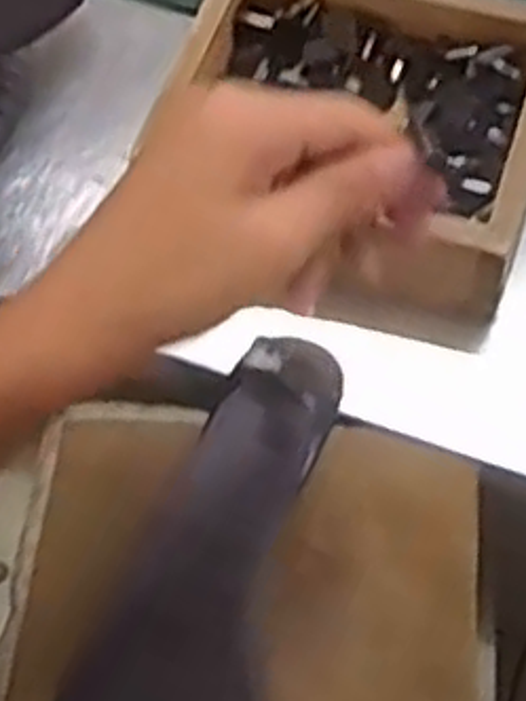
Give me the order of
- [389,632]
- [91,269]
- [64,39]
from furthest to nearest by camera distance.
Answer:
[64,39] → [389,632] → [91,269]

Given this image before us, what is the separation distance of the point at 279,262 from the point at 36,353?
0.081 meters

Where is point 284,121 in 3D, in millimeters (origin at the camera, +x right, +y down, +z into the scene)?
(7, -73, 388)

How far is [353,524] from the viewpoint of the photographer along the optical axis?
51.3cm

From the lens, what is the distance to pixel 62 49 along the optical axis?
0.668 metres

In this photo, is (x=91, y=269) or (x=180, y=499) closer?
(x=91, y=269)

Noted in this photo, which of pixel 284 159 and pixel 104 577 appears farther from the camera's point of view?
pixel 104 577

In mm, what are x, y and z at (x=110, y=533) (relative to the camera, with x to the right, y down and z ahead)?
(-62, 75, 518)

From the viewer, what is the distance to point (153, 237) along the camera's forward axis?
0.386 metres

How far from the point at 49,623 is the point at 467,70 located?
331mm

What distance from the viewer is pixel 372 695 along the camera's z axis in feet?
1.601

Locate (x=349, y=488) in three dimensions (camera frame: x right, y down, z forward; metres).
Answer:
(0.037, 0.058, 0.519)

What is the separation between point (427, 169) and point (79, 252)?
118mm

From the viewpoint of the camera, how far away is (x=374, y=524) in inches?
20.24

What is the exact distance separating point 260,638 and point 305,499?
2.36 inches

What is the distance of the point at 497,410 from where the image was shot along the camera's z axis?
592 millimetres

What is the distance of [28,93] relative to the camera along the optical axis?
0.668 meters

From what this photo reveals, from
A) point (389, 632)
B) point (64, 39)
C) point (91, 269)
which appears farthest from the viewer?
point (64, 39)

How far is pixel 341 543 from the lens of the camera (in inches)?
20.09

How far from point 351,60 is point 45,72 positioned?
168 millimetres

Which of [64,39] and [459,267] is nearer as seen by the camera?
[459,267]

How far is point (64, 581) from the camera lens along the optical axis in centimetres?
51.4

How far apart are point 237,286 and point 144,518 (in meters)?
0.162
